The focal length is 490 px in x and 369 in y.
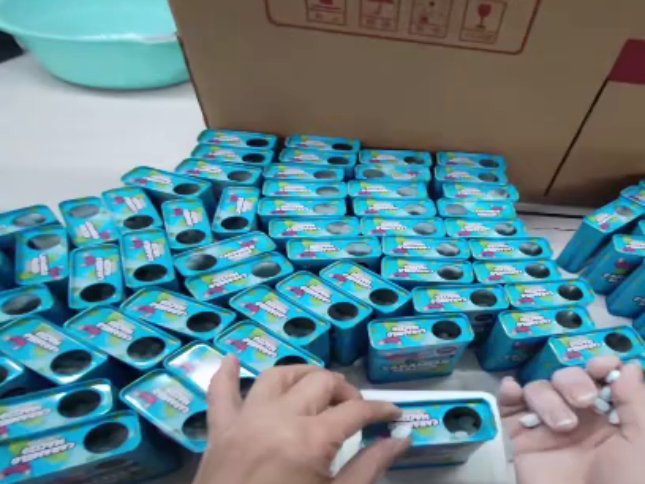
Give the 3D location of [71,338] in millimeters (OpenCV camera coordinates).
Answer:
(-170, 93, 396)

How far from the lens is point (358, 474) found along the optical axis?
0.240 meters

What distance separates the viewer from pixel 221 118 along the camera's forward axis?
0.616m

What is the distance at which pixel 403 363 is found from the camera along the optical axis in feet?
1.298

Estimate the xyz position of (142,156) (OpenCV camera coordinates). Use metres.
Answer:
(-0.271, -0.177, 0.905)

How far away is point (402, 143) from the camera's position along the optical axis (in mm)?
591

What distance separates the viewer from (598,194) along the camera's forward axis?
0.596 m

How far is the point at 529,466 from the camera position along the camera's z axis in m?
0.223

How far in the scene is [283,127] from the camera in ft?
1.981

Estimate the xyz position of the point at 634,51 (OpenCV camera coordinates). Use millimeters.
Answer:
(294, -240, 432)

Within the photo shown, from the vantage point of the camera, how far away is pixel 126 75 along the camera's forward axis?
0.887 meters

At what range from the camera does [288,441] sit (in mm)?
221
